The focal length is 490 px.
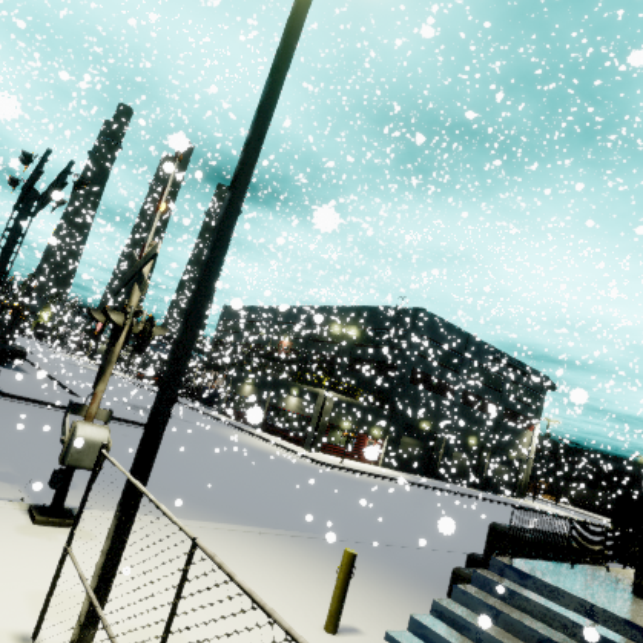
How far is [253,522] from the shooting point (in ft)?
43.9

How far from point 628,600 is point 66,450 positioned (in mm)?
10249

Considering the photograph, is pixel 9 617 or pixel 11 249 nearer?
pixel 9 617

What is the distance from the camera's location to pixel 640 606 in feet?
28.7

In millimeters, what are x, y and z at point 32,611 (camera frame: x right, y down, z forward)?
(-3273, 3296, 5604)

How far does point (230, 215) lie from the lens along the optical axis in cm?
601

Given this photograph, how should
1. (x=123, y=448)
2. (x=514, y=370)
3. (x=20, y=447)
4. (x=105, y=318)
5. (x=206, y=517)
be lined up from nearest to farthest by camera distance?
(x=105, y=318), (x=206, y=517), (x=20, y=447), (x=123, y=448), (x=514, y=370)

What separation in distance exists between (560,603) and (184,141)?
906 cm

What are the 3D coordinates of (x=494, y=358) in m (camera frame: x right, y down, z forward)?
(18.54, 3.97, 52.61)

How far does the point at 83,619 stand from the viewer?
5.16 meters

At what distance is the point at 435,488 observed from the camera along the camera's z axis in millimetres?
39568

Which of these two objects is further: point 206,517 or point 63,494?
point 206,517

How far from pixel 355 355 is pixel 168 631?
1879 inches

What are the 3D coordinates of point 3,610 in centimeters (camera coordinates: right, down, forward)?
(-352, 320, 547)

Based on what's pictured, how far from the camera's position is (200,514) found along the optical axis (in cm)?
1257

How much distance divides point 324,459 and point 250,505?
2006 centimetres

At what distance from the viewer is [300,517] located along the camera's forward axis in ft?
51.1

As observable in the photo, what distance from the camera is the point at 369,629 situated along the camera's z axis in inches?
310

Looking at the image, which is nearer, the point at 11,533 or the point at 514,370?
the point at 11,533

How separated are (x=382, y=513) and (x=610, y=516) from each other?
7669 cm

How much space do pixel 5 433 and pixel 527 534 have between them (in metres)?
14.9

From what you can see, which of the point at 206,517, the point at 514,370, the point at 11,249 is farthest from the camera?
the point at 514,370

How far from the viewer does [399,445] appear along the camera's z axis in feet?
149
